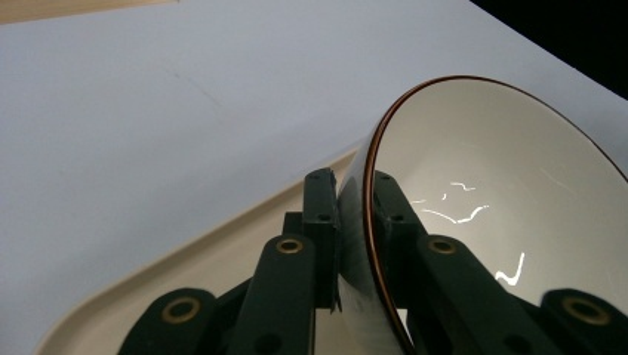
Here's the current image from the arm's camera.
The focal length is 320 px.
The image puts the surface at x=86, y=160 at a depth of 19 cm.
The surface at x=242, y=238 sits 18 cm from the camera.
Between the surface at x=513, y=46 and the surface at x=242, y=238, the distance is 43 cm.
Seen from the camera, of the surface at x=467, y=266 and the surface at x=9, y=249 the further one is the surface at x=9, y=249.
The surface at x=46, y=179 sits 17 cm from the camera.
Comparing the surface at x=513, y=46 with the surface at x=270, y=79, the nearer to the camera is the surface at x=270, y=79.
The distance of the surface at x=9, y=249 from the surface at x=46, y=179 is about 4 cm.
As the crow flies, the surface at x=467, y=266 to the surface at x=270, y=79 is 24 cm.
